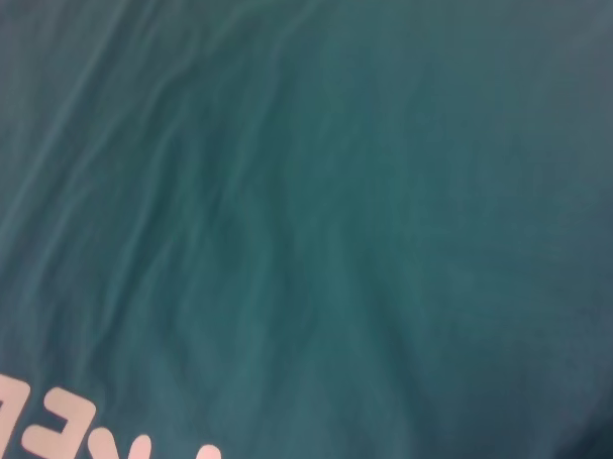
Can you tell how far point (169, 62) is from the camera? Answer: Approx. 0.413 m.
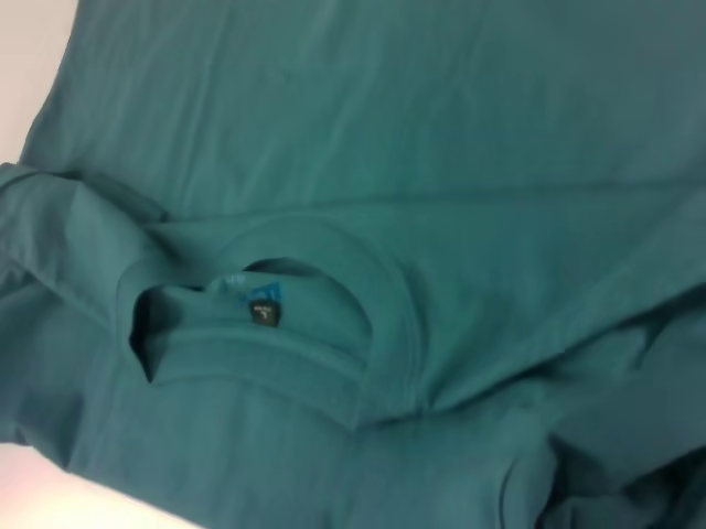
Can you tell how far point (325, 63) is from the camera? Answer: Approx. 0.391 m.
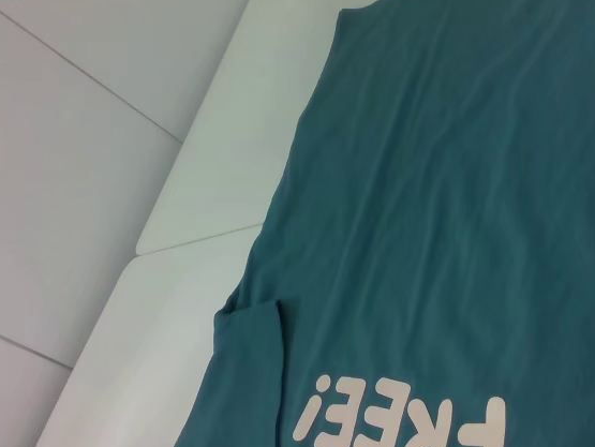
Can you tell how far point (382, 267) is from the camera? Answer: Approx. 0.506 m.
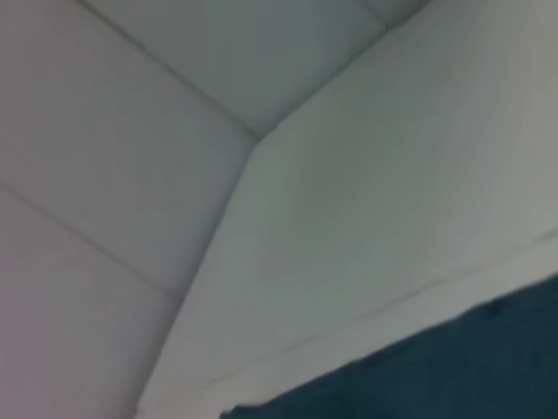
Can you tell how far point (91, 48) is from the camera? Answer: Approx. 1.173 m.
